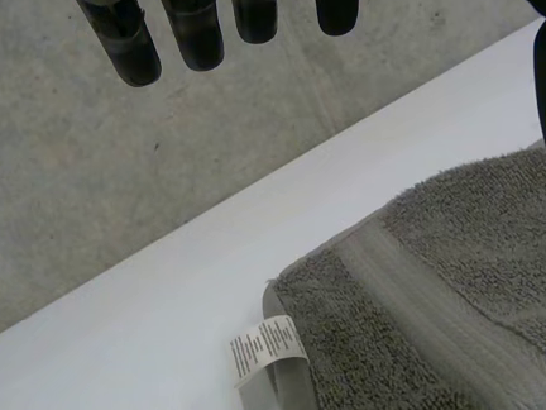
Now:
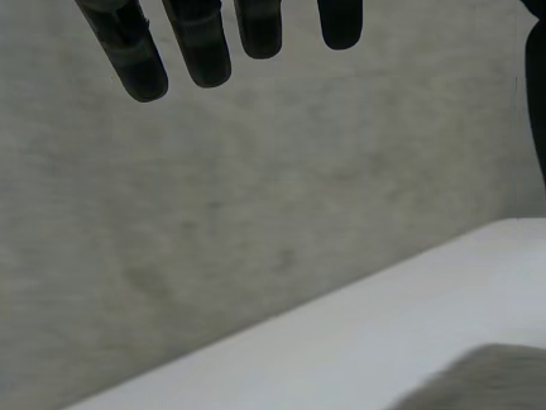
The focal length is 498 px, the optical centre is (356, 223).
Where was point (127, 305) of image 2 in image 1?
[309, 78]
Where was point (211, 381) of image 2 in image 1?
[398, 127]
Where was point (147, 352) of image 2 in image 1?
[332, 118]
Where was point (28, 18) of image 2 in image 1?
out of view
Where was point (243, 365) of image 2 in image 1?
[422, 112]
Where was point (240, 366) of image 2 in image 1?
[420, 114]
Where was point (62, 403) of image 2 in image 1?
[277, 163]
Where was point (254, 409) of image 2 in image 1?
[450, 134]
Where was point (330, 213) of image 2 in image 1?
out of view
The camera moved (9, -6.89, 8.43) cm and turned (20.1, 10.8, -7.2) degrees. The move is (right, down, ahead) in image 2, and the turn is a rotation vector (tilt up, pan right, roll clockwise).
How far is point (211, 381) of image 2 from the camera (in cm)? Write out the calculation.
Match in image 1: (398, 127)
Lens distortion: small
With the camera's turn undone = (398, 127) rotated by (-20.1, -10.8, 7.2) degrees = (304, 304)
Parallax in x = 304 - 211 = 93 px
Pixels from centre = 304 - 356 = -52 px
Depth = (focal length × move right - pixels from centre × move ahead) / parallax = (498 × 9 - (-52) × 8.43) / 93 = (4482 - (-438.36)) / 93 = 4920.36 / 93 = 52.9 cm
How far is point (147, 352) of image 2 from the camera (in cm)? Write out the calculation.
Match in image 1: (332, 118)
Lens distortion: small
With the camera's turn undone = (332, 118) rotated by (-20.1, -10.8, 7.2) degrees = (239, 286)
Parallax in x = 239 - 147 = 92 px
Pixels from centre = 239 - 356 = -117 px
Depth = (focal length × move right - pixels from centre × move ahead) / parallax = (498 × 9 - (-117) × 8.43) / 92 = (4482 - (-986.31)) / 92 = 5468.31 / 92 = 59.4 cm
